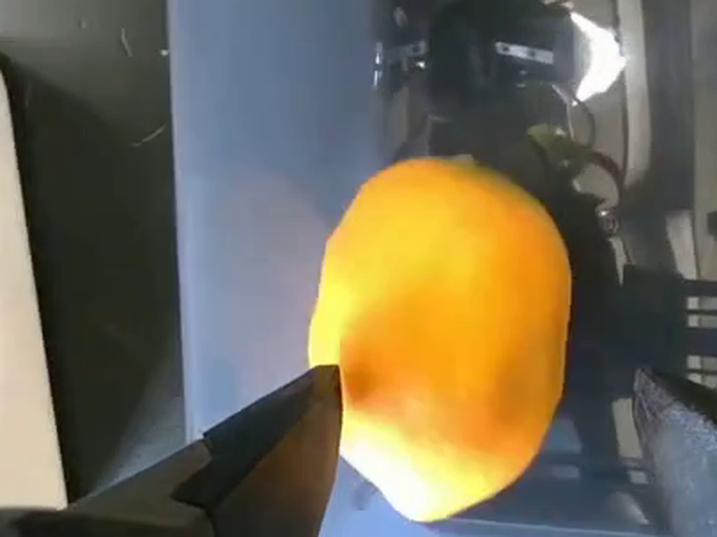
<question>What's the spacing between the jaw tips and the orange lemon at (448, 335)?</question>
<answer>About 0.7 in</answer>
